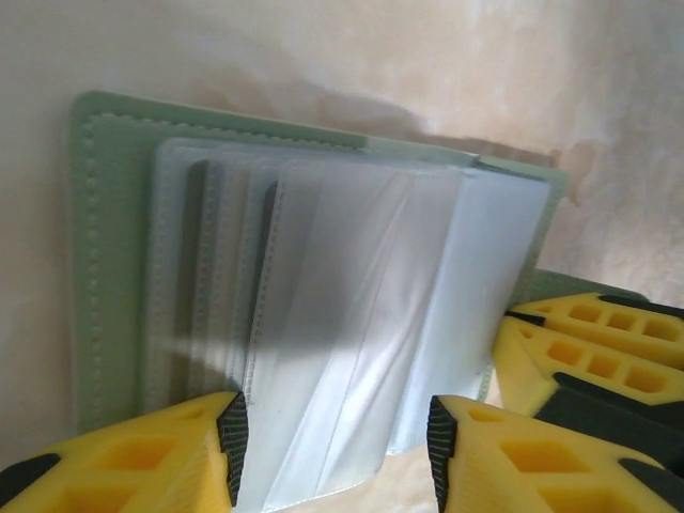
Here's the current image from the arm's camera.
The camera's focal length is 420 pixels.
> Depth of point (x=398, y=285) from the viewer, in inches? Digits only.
4.5
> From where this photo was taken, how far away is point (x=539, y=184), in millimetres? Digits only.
145
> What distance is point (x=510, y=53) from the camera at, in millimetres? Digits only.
123
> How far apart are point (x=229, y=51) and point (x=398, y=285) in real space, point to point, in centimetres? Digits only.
6.9
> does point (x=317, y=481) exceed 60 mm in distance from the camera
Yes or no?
yes
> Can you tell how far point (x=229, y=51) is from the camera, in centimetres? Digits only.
7.7
